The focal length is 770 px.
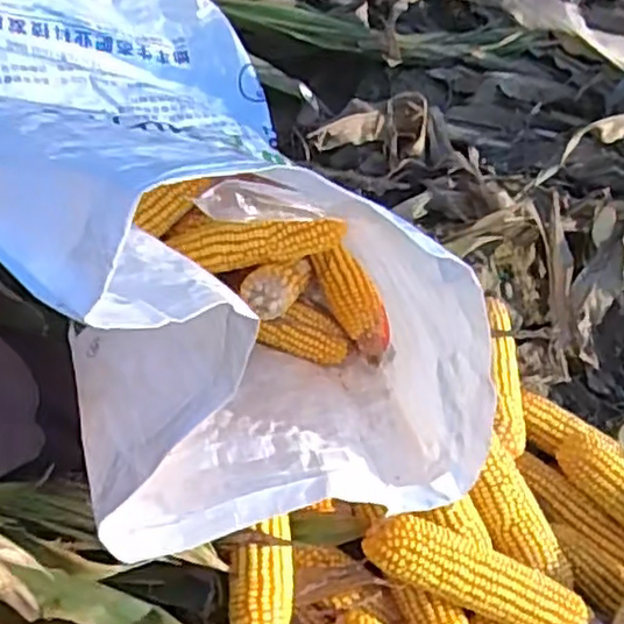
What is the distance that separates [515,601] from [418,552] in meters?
0.092

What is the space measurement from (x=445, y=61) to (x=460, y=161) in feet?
0.827

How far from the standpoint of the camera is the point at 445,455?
2.194ft

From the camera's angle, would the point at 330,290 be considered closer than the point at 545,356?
Yes

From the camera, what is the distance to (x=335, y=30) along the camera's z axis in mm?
1170

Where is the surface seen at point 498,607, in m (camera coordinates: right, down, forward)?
(0.156, 0.246, 0.642)

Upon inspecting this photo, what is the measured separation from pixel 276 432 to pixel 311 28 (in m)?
0.737

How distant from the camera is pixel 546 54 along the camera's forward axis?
114.3 cm

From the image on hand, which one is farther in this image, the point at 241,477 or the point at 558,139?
the point at 558,139

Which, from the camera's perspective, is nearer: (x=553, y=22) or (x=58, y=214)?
(x=58, y=214)

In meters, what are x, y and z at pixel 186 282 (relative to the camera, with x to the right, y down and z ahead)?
(-0.076, -0.018, 0.474)

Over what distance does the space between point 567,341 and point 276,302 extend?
0.420m

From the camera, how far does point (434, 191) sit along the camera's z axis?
0.961 m

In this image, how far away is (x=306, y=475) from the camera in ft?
2.032

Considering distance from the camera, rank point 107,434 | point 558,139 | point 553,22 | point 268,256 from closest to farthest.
1. point 107,434
2. point 268,256
3. point 553,22
4. point 558,139

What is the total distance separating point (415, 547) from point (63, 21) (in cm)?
79.6

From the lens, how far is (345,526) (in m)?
0.689

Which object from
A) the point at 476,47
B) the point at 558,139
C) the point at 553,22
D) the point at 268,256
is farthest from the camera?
the point at 476,47

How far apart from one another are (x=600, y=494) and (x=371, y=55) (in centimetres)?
72.4

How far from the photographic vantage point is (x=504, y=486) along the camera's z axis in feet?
2.322

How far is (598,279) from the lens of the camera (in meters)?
0.892

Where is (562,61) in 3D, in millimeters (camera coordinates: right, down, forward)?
(375, -374, 1133)

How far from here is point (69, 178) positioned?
0.421m
